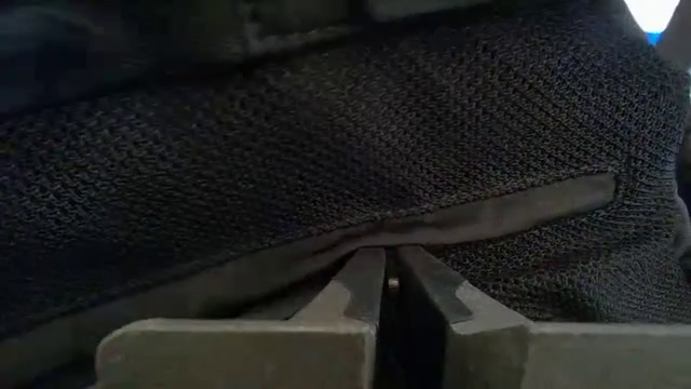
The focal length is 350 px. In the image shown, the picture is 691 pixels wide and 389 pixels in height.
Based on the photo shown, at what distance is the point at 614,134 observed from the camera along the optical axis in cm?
10.9

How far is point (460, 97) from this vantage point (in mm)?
100

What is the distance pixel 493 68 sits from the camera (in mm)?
99

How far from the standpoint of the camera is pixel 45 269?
92 millimetres

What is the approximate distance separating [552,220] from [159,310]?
0.399ft

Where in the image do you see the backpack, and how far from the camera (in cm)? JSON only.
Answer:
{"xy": [323, 141], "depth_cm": 9.7}

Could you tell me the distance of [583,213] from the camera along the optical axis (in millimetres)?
110

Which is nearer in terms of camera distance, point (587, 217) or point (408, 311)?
point (408, 311)

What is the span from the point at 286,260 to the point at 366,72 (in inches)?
2.28

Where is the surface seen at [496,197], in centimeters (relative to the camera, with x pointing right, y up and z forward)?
(4.4, 0.0, 10.5)

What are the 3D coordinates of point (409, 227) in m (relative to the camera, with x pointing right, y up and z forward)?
(0.018, -0.009, 0.104)

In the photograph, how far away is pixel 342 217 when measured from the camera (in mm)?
102

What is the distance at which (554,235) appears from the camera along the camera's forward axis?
110mm

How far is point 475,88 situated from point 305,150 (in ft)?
0.17

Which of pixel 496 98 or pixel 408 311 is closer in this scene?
pixel 408 311

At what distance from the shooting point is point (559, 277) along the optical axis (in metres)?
0.11
